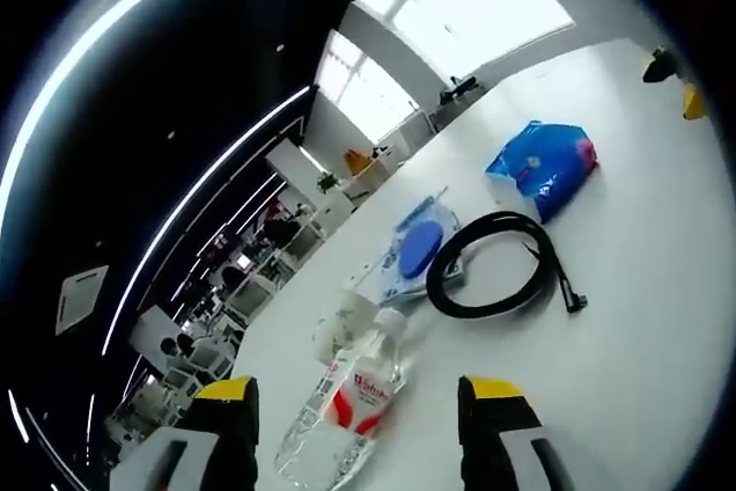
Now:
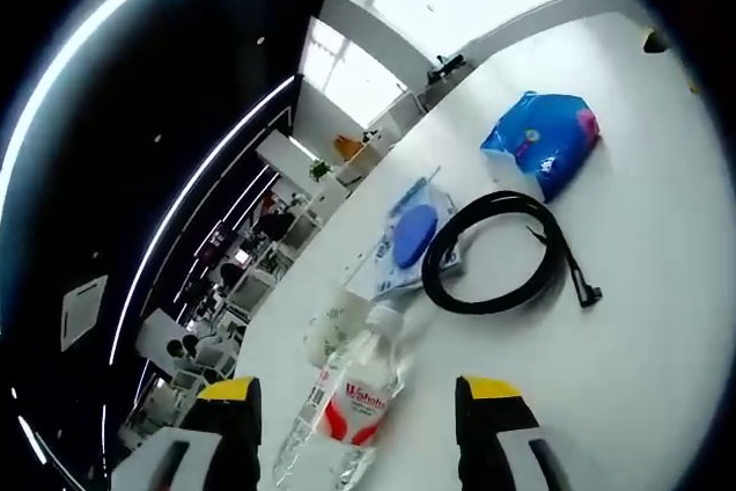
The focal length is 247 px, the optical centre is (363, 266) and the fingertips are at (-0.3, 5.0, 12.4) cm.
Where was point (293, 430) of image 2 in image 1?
[298, 419]
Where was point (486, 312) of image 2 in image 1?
[484, 314]
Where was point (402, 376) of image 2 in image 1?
[404, 374]
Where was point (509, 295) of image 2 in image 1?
[505, 301]
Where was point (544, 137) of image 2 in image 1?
[544, 163]
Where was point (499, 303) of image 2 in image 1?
[496, 308]
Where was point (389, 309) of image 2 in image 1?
[395, 312]
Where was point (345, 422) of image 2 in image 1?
[351, 410]
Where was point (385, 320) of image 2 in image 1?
[392, 321]
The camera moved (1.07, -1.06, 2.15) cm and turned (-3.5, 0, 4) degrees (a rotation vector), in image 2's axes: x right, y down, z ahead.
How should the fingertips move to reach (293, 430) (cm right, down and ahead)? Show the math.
In image 1: (298, 419)
Lens distortion: too large to triangulate
Depth by eye ≈ 15.7 cm
Right of the camera ≈ -5.5 cm
Down from the camera ≈ 12.9 cm
From the fingertips = (right, down, depth) − fingertips = (-5.5, 12.9, 15.7) − (-0.3, 5.0, 12.4) = (-5.2, 7.9, 3.3) cm
If I closed now, would that point be between the fingertips? no
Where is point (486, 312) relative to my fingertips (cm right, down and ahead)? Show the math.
In image 1: (484, 314)
Lens distortion: small
Without the rotation = (484, 314) rotated by (3.5, 0, -4) degrees = (485, 290)
Shift in y = 290 − 312 = -22 px
Pixels from centre = 290 − 266 = 24 px
Depth = (focal length × move down − pixels from centre × move ahead) / shift = (247 × (-1.06) − 24 × 2.15) / (-22) = (-261.82 − 51.6) / (-22) = -313.42 / (-22) = 14.2 cm
Right of the camera ≈ 7.8 cm
Down from the camera ≈ 3.0 cm
From the fingertips = (right, down, depth) − fingertips = (7.8, 3.0, 14.2) − (-0.3, 5.0, 12.4) = (8.1, -2.0, 1.8) cm
If I closed now, would that point be between the fingertips? no
